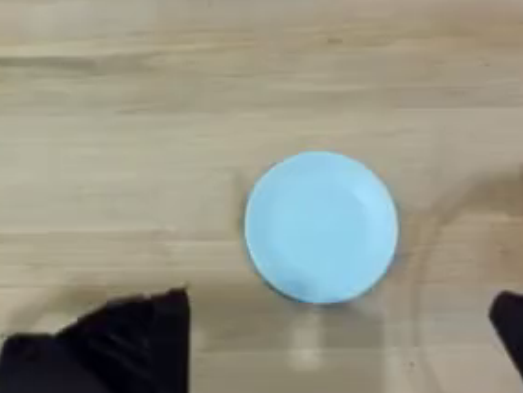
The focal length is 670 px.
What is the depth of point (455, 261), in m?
0.508
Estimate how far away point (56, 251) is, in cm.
50.1
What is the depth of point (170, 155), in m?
0.512
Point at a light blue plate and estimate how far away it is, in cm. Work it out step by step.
Location: (319, 214)
Edge pixels: (245, 227), (396, 227)
Span in the image = 396 − 245 = 151 px
Actual span ≈ 11.3 cm
Depth = focal length × actual span ÷ span in the image = 670 × 11.3 ÷ 151 = 50.1 cm
